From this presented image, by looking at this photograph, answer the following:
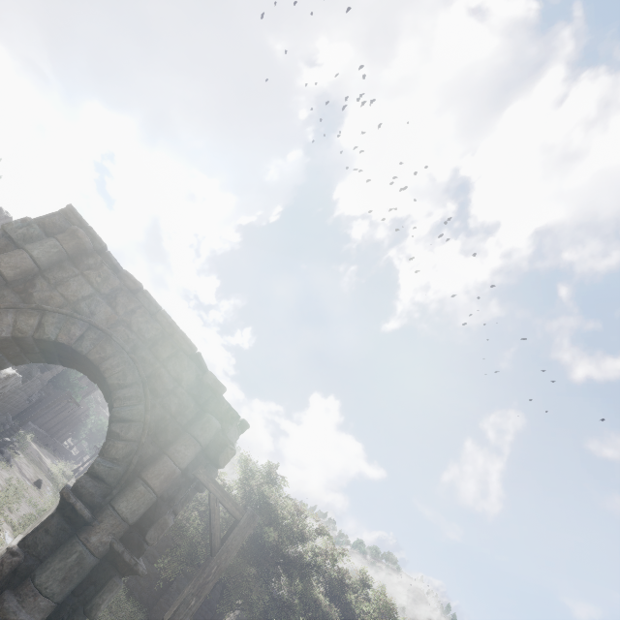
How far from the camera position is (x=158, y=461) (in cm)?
688

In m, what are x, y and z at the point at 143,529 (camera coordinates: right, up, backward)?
(-3.49, -4.61, -6.51)

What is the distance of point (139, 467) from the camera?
22.5ft

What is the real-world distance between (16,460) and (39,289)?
2156cm

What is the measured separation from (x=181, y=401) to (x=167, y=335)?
1743mm

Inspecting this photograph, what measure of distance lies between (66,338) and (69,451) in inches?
3285

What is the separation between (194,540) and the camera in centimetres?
1358

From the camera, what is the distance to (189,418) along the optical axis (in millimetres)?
7719

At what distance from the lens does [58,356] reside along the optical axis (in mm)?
7789

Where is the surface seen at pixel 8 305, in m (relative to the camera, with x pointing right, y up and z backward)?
(-6.35, 0.09, -6.52)

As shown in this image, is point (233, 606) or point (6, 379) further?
point (6, 379)

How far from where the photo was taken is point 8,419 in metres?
29.2

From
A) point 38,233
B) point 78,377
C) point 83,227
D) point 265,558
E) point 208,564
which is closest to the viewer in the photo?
point 208,564

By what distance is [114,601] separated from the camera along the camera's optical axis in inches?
533

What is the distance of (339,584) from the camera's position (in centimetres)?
1916

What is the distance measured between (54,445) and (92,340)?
70.9 metres

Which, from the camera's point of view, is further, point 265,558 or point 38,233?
point 265,558

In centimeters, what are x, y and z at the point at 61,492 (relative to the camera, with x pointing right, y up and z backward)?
(-468, -344, -584)

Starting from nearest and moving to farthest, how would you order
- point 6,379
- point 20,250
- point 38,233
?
point 20,250 → point 38,233 → point 6,379

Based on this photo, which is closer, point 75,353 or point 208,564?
point 208,564

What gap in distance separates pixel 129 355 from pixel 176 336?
3.90 feet

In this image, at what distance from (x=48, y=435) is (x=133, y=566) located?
219 feet

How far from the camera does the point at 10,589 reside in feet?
17.3
